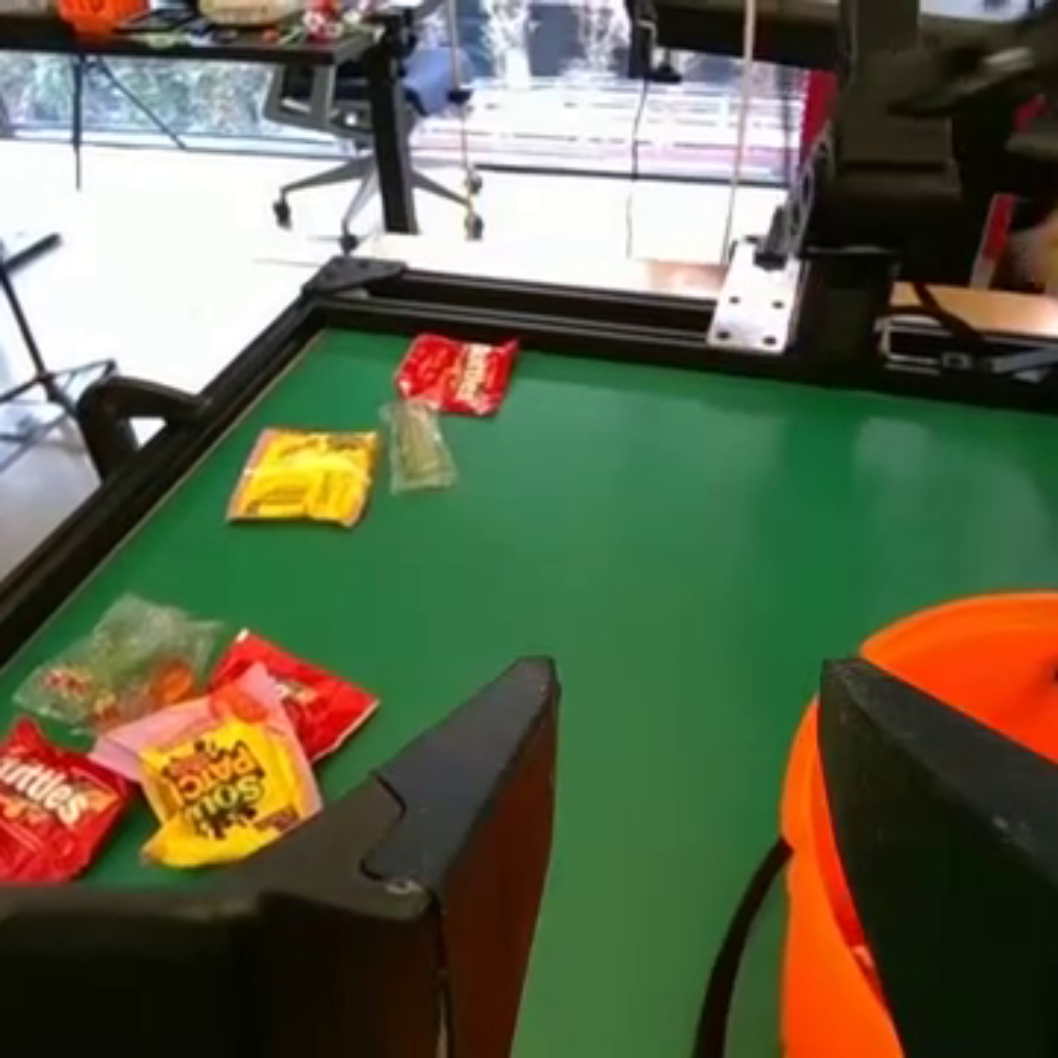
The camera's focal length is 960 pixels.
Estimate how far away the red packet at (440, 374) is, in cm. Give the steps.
Physical span ≈ 7.1 cm
Opposite edges: (398, 371), (506, 379)
Span in pixels = √((506 − 398)² + (379 − 371)²) = 108 px
Distance from the camera = focal length × physical span / span in pixels = 960 × 7.1 / 108 = 63.1 cm
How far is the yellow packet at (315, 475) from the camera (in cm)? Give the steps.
Physical span ≈ 7.4 cm
Opposite edges: (243, 472), (373, 479)
Span in pixels = √((373 − 243)² + (479 − 472)²) = 130 px
Distance from the camera = focal length × physical span / span in pixels = 960 × 7.4 / 130 = 54.6 cm
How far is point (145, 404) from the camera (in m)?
0.557
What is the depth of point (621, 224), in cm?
294.3
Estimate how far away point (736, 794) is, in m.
0.373
